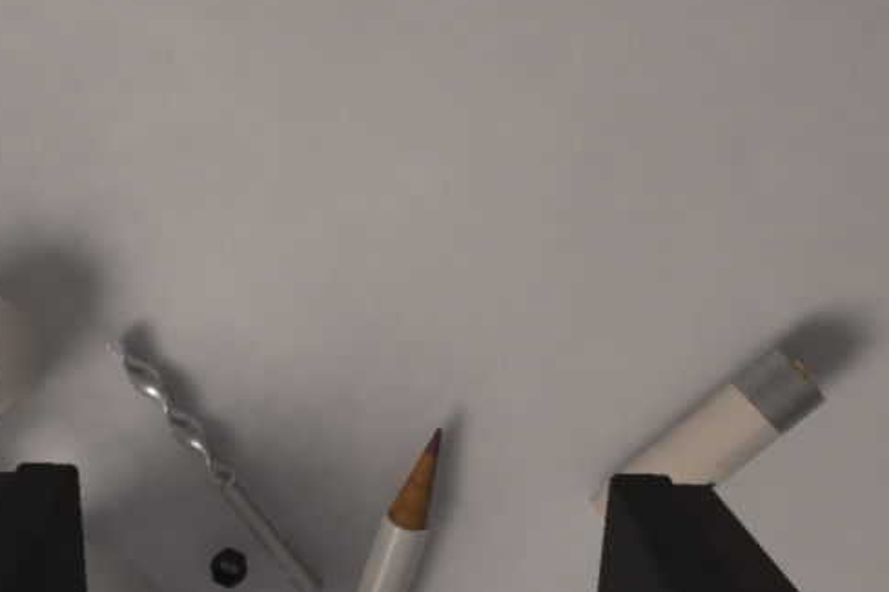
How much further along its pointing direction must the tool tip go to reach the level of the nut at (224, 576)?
5.7 inches

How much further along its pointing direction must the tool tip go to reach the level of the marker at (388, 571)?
5.1 inches

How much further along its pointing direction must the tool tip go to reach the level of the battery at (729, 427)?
4.8 inches

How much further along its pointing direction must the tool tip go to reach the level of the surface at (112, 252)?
6.2 inches

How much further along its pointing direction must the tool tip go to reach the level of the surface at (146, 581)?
5.7 inches

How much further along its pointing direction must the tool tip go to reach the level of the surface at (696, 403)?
5.4 inches

